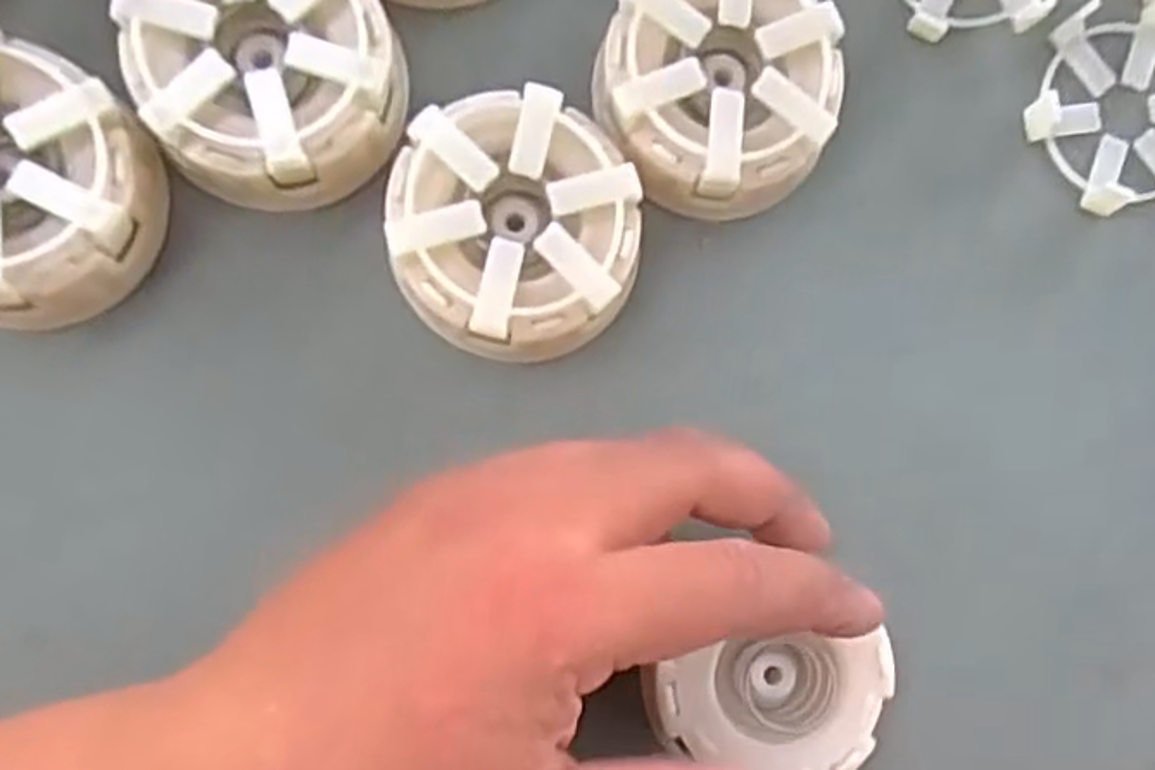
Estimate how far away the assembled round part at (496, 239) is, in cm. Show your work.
Endpoints: (527, 83), (527, 362)
True size ≈ 7.0 cm
Size in the image = 362 − 83 = 279 px
Focal length ≈ 1040 px
Distance = focal length × true size ÷ size in the image = 1040 × 7.0 ÷ 279 = 26.1 cm
